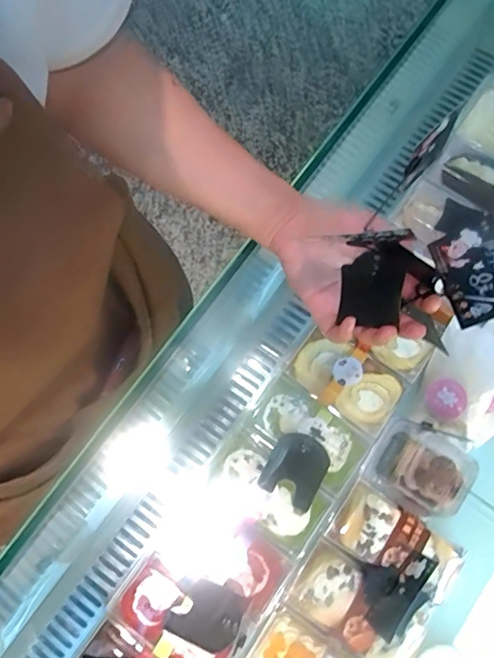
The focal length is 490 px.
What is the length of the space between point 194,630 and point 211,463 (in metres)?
0.187

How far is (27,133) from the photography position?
22.8 cm

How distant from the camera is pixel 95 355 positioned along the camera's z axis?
392 mm

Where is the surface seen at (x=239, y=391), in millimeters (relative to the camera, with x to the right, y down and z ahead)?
(-10, 87, 685)

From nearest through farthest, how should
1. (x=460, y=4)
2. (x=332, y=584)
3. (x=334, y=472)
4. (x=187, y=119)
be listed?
(x=187, y=119), (x=332, y=584), (x=334, y=472), (x=460, y=4)

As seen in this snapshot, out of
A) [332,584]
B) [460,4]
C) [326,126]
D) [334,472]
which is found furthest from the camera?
[326,126]

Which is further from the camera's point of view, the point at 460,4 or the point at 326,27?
the point at 326,27

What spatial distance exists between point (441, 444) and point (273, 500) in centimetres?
22.2

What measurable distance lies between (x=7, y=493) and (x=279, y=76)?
1555 millimetres

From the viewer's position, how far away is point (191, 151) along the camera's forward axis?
15.60 inches

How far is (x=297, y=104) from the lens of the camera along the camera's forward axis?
1558 mm

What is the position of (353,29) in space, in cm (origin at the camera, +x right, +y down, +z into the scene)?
(35.9, -100.9, 166.7)

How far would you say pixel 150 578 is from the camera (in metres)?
0.605

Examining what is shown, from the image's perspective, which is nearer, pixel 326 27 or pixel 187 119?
pixel 187 119

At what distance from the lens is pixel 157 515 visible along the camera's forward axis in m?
0.636

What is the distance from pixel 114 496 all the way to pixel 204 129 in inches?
18.81

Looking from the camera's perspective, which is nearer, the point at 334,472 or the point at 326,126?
the point at 334,472

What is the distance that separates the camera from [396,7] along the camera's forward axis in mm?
1663

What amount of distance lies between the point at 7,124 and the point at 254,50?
1.650m

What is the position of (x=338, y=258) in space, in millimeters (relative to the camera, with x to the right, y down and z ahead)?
(79, -61, 426)

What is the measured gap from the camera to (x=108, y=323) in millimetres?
400

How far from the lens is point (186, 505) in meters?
0.636

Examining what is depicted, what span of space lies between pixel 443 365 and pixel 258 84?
128.7cm
